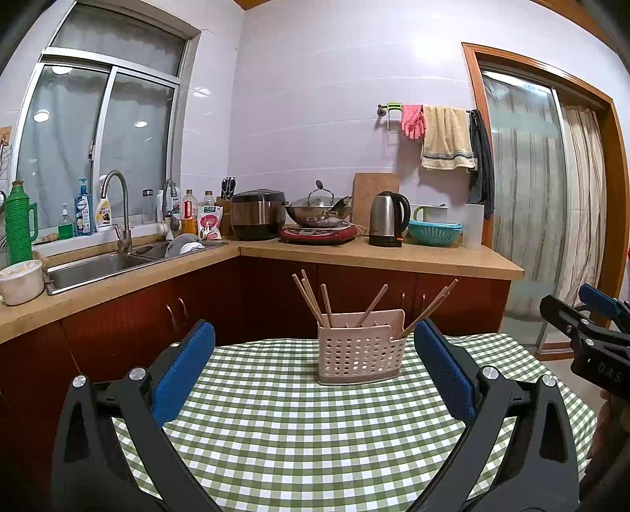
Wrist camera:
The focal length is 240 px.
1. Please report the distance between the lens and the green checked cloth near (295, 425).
34.7 cm
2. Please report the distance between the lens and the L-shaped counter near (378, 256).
82.0 cm
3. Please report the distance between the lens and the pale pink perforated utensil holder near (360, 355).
44.2 cm
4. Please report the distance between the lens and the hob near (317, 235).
99.6 cm
